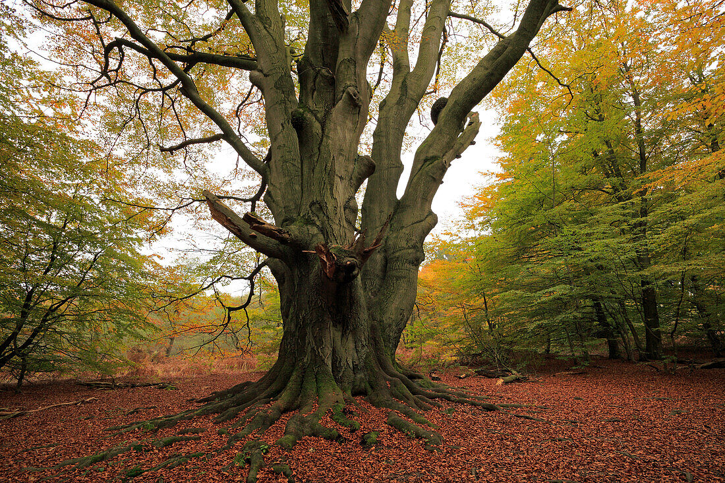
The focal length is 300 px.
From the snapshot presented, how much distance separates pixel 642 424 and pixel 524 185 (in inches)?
215

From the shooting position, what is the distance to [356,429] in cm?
262

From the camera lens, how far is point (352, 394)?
11.0ft

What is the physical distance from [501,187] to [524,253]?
1.79 m

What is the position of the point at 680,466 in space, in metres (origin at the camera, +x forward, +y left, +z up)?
(2.09, -2.20, -1.56)

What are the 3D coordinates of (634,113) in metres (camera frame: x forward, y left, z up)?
(8.27, -7.47, 3.51)

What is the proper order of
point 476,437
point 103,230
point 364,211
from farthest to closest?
point 103,230 → point 364,211 → point 476,437

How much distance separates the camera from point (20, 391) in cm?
566

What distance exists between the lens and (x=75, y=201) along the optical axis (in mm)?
5645

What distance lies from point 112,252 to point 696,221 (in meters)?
10.3

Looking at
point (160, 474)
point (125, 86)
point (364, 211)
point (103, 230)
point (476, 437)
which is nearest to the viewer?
point (160, 474)

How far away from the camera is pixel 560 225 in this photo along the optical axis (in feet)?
23.2

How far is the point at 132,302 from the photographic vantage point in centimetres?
628

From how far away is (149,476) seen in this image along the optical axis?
2.03 m

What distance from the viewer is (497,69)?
175 inches

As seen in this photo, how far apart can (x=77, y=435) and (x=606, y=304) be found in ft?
28.7

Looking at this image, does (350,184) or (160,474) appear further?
(350,184)

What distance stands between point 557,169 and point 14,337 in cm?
1159

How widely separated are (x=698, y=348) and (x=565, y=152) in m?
5.81

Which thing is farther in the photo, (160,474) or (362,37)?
(362,37)

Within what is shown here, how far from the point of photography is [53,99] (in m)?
5.76

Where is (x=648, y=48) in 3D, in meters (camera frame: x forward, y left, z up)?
(5.51, -5.22, 3.53)

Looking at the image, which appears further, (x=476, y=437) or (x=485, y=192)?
(x=485, y=192)
